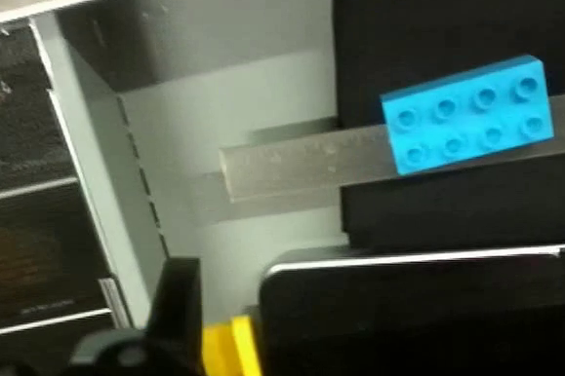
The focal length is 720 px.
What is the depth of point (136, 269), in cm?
30.5
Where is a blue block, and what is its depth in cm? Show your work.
Pixel: (471, 115)
Endpoints: (389, 135), (547, 94)
Span in the image = sqrt((547 - 389)**2 + (135 - 94)**2) = 163 px
Actual span ~ 6.5 cm
Depth = focal length * actual span / span in the image = 720 * 6.5 / 163 = 28.7 cm
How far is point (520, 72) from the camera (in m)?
0.289
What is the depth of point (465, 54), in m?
0.312
